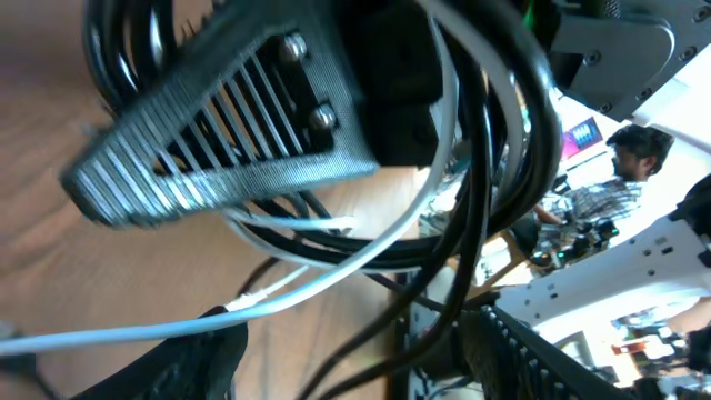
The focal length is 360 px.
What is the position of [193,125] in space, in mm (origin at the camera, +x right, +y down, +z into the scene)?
(-40, -19, 88)

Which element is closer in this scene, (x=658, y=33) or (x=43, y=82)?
(x=658, y=33)

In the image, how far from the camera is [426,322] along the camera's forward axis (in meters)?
0.541

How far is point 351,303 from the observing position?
1.582ft

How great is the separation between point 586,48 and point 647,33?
23mm

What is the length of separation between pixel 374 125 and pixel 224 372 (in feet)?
0.265

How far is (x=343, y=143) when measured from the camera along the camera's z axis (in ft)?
0.359

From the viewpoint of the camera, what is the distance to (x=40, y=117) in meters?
0.289

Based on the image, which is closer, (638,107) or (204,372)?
(204,372)

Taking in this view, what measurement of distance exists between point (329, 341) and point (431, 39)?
0.388 m

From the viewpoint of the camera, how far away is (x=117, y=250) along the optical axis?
11.34 inches

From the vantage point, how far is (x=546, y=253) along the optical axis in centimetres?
176.3

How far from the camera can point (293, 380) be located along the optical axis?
359 mm

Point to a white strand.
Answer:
(332,267)

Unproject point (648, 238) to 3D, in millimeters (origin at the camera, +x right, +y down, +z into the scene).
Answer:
(272, 36, 335)

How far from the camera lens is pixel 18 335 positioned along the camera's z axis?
22.3cm

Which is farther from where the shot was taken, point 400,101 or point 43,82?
point 43,82
